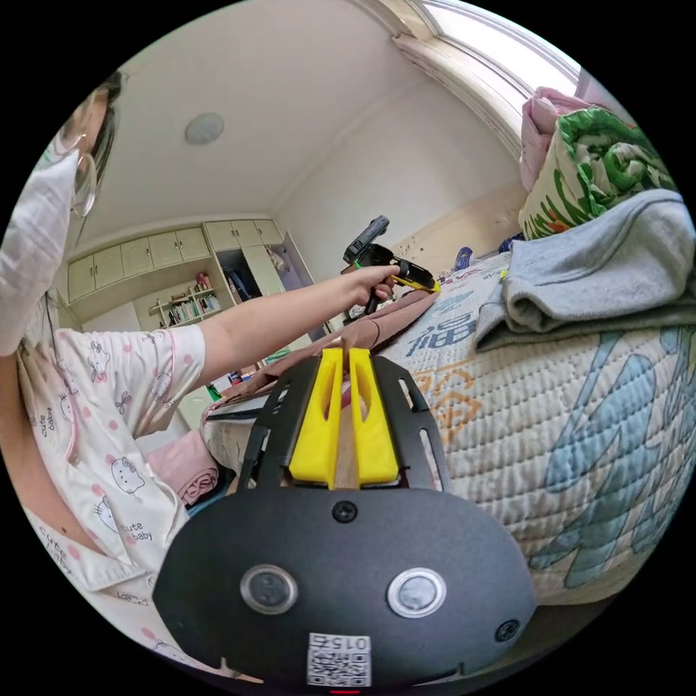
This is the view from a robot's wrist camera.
Q1. Along the viewing direction, how far away is the surface at (x=419, y=196)? Report lengths in centimetres. No need to be exact. Don't use digits.
A1. Two hundred fifty-seven centimetres.

Q2. Report the depth value at the surface at (x=460, y=184). Report lengths in centimetres. No need to be exact. Don't use digits.
A2. Two hundred fifteen centimetres.

Q3. Which one is closer to the lens, the surface at (x=303, y=255) or the surface at (x=340, y=205), in this image?
A3. The surface at (x=340, y=205).

